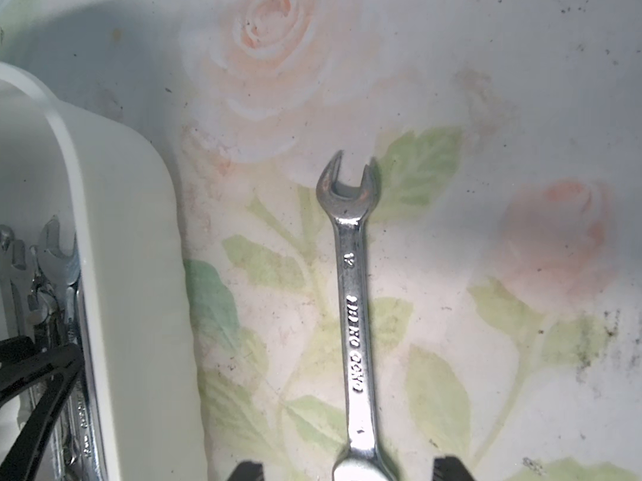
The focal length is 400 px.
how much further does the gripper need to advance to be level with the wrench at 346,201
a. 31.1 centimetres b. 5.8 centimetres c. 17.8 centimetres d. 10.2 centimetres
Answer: d
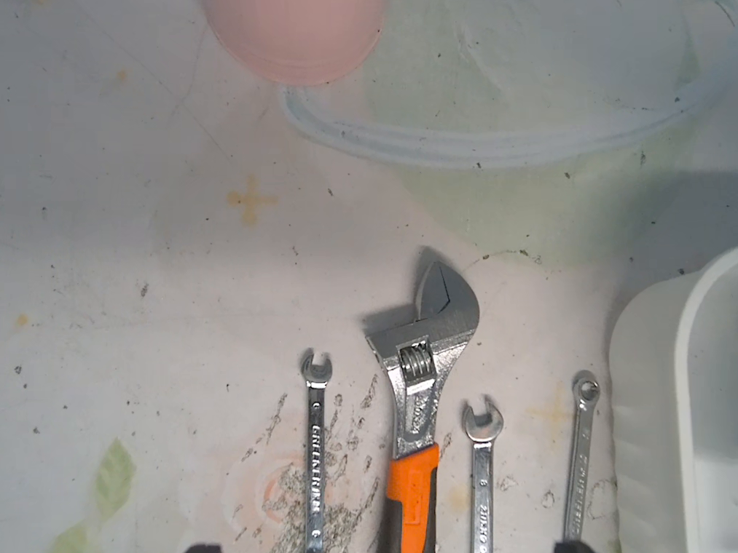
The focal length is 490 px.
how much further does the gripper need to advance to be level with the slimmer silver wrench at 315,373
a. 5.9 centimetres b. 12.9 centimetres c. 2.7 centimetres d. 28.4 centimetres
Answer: b
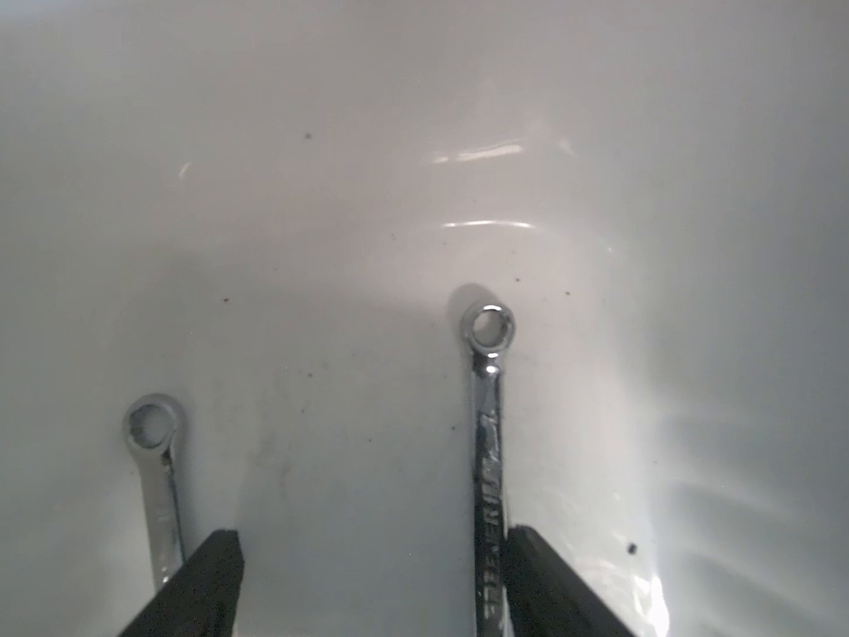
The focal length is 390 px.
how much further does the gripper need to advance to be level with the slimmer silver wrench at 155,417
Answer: 1.5 centimetres
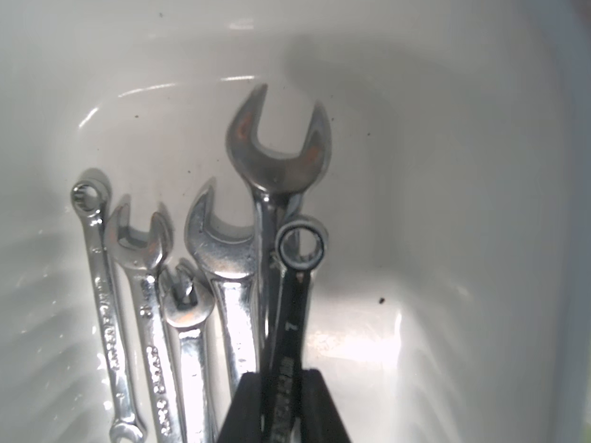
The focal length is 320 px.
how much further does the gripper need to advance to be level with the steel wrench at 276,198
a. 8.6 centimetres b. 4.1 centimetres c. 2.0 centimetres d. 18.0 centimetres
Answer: b
